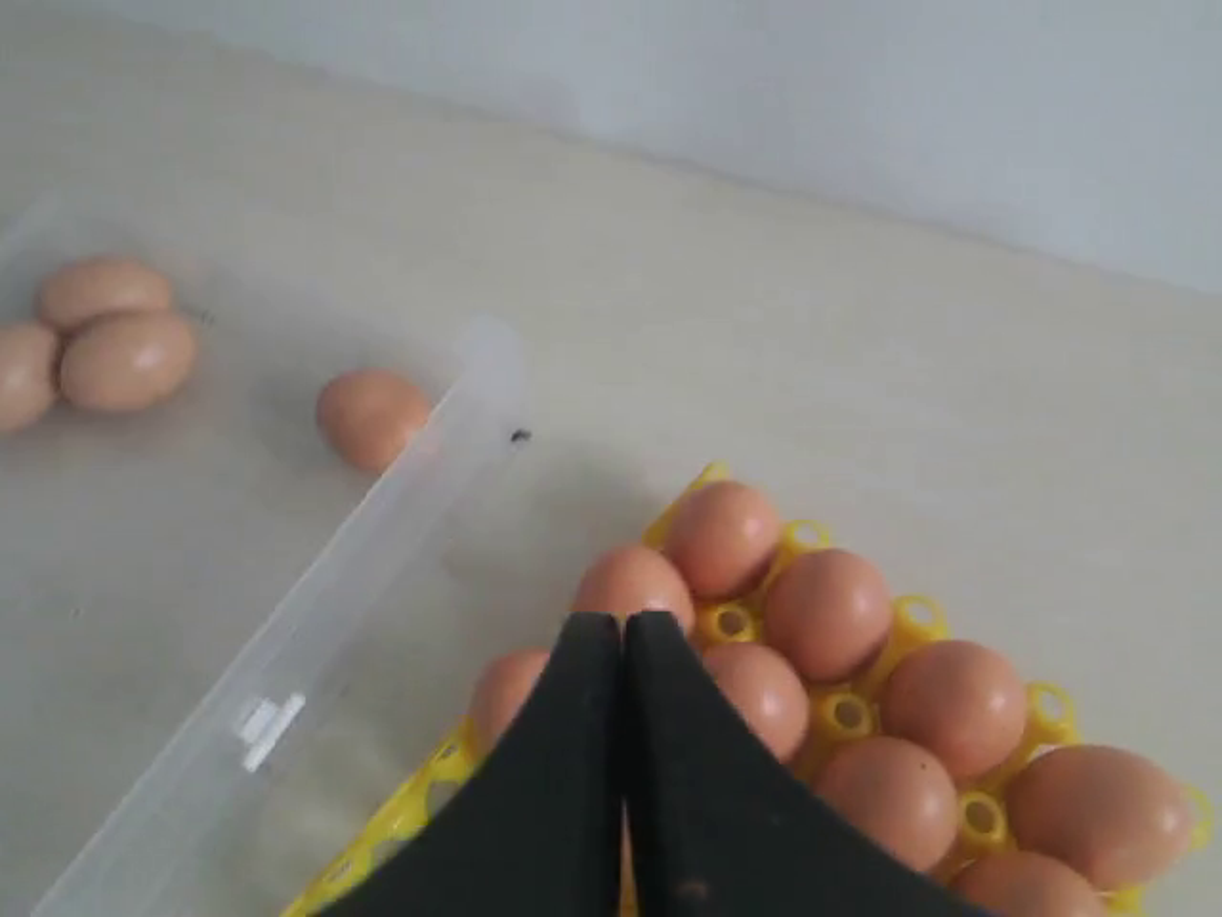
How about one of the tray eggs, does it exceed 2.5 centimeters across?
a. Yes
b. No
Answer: a
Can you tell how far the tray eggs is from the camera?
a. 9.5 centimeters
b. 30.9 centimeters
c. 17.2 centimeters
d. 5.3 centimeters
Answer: b
